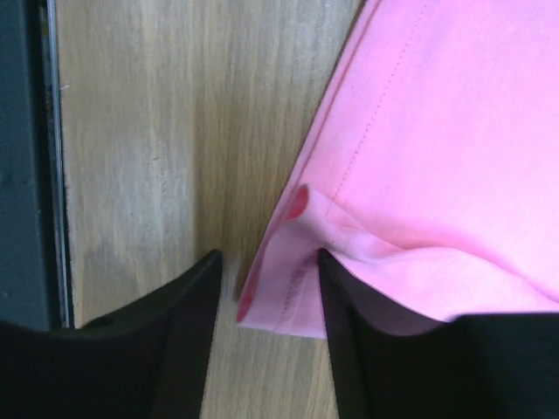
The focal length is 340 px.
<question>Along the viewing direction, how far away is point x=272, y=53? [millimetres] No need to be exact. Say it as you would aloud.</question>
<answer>one hundred twenty-nine millimetres</answer>
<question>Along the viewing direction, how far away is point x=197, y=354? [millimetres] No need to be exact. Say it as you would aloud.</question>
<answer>one hundred five millimetres</answer>
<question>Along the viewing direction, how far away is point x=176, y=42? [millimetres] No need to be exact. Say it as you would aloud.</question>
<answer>one hundred twenty-four millimetres</answer>
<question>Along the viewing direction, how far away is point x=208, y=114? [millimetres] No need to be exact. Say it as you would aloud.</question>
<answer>one hundred thirty-three millimetres</answer>
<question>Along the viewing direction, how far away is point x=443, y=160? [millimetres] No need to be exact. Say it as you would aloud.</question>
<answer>one hundred forty-nine millimetres</answer>
